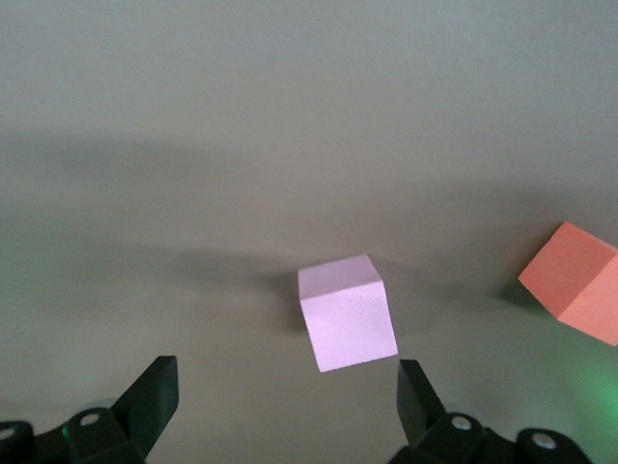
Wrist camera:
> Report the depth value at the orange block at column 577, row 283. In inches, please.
10.7 inches
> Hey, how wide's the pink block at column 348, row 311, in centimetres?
5.8 centimetres
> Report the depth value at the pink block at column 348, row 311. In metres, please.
0.256 metres
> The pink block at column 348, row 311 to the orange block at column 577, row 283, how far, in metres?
0.172 metres
